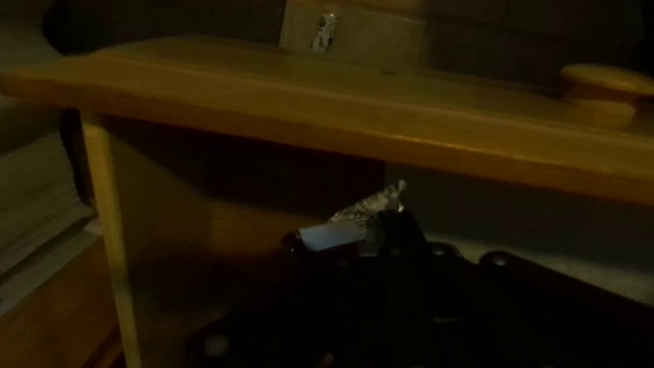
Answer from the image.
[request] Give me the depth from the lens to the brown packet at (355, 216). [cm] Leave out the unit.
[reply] 16.5
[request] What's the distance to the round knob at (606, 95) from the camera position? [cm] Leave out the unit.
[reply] 18.5
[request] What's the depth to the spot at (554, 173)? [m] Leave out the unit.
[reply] 0.135
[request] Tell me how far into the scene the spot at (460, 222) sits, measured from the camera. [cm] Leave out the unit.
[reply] 28.1
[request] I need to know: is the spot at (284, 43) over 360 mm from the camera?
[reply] yes
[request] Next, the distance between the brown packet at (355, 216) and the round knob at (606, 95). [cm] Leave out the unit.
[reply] 13.9
